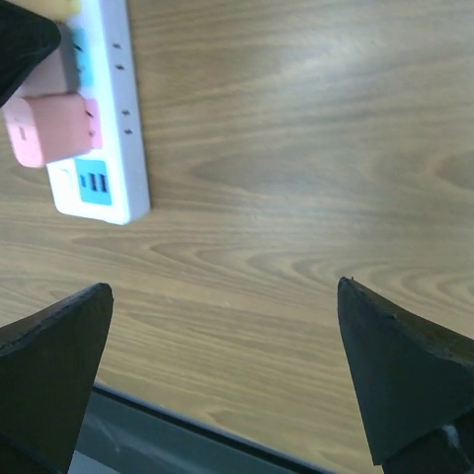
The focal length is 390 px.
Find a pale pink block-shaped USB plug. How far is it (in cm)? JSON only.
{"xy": [47, 127], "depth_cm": 24.1}
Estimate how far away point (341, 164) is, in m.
0.228
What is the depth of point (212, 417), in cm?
37.1
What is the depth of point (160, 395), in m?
0.398
